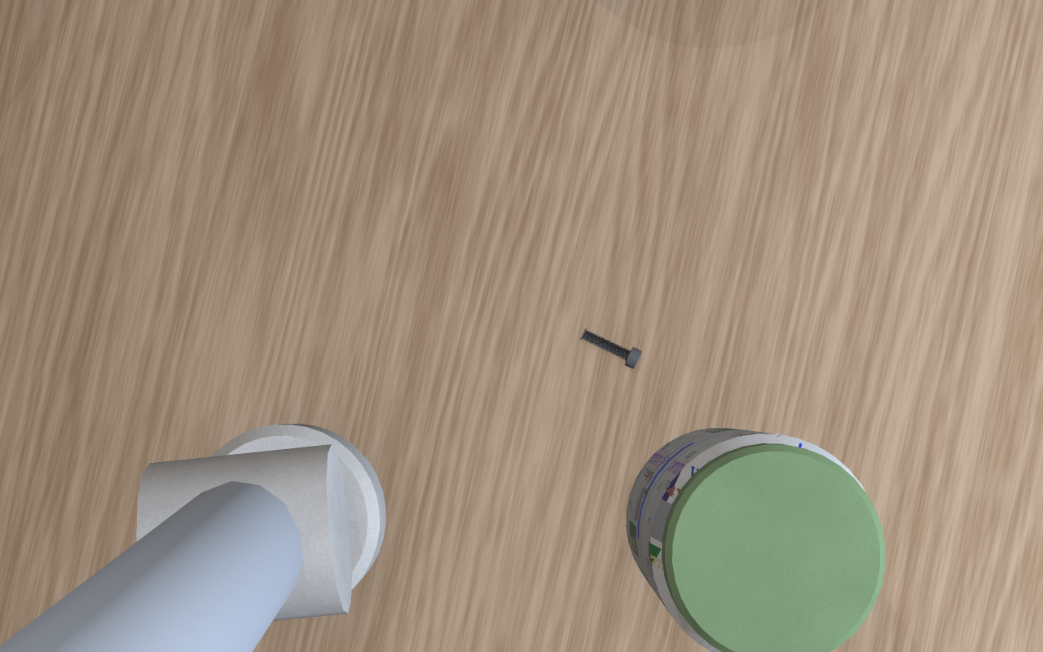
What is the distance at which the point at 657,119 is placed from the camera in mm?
622

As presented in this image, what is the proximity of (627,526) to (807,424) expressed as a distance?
8.0 centimetres

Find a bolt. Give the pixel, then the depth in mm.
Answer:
(611, 347), 612 mm

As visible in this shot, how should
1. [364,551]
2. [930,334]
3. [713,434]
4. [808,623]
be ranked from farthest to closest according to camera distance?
[930,334] → [364,551] → [713,434] → [808,623]

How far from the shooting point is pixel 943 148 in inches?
24.46

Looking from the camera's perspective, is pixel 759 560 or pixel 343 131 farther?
pixel 343 131

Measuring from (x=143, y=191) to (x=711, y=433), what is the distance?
0.24 m

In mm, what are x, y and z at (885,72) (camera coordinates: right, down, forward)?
(141, -98, 623)

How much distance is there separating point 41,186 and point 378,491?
17.7cm

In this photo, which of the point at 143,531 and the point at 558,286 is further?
the point at 558,286

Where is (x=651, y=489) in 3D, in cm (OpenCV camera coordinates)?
(4.3, 5.4, 53.3)

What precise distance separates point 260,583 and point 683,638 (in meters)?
0.25

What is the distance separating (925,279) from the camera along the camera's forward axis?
0.62m

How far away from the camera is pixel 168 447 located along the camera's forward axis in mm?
616

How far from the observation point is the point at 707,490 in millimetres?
470

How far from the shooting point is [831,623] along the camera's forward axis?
46.8cm

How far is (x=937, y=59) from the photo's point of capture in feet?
2.04

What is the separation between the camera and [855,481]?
47.2 centimetres
